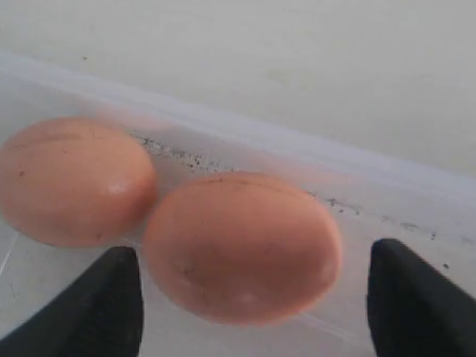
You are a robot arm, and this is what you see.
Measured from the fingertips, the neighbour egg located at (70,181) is 2.7 in away.
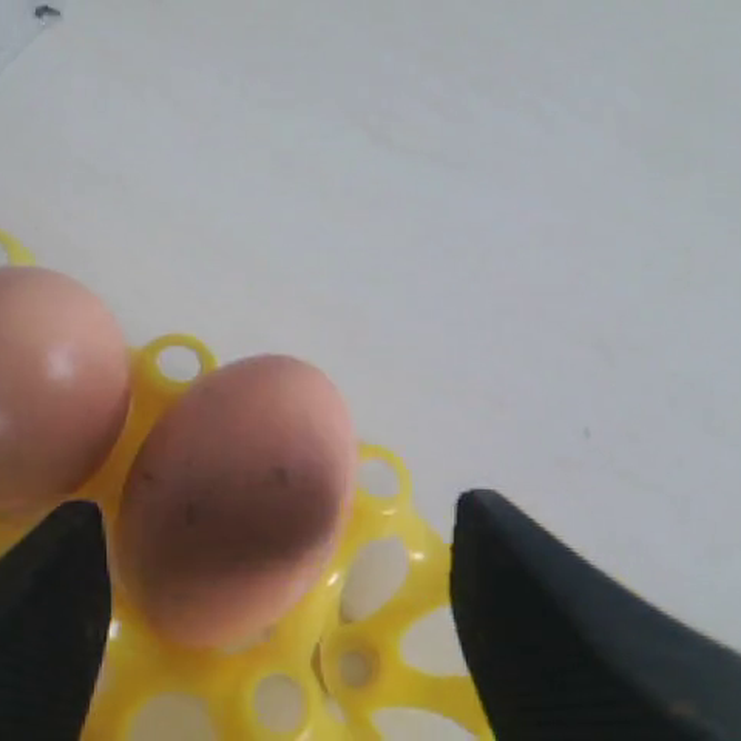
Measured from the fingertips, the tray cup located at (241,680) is 1.8 in away.
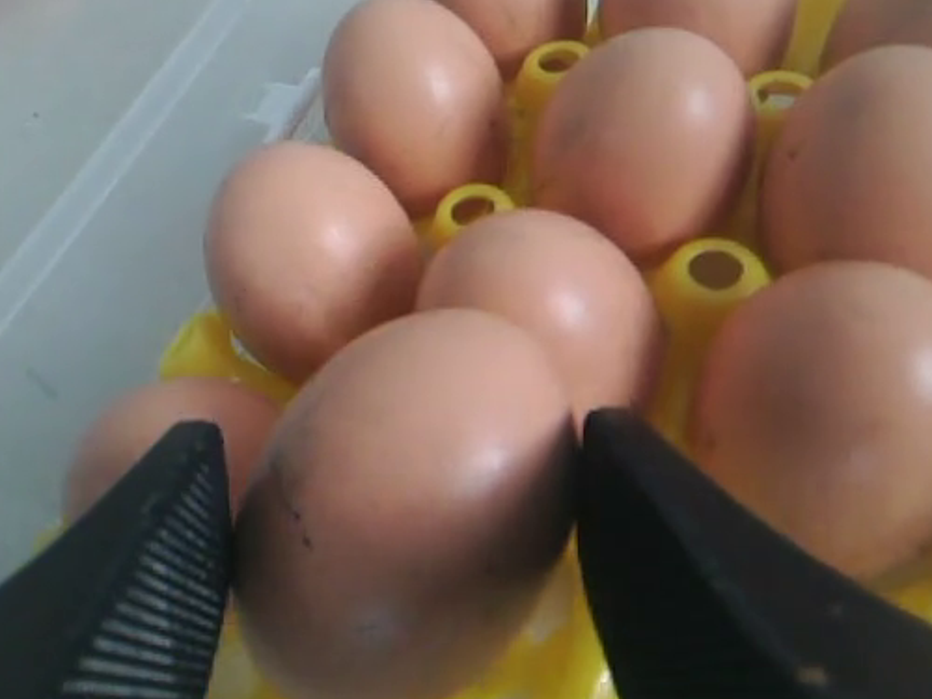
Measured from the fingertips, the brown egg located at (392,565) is 0.7 in away.
